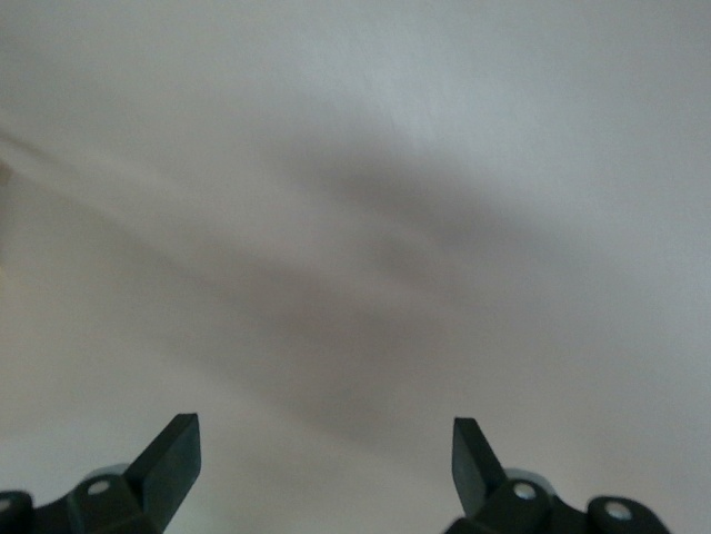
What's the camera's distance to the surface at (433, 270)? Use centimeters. Maybe 35.4 cm.
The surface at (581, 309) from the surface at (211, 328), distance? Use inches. roughly 12.7 in
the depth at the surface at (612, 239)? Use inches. I'd say 12.8 in.
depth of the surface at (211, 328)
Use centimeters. The camera is 40.2 cm from the surface at (211, 328).
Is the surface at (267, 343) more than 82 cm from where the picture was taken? No.
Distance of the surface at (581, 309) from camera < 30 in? Yes.
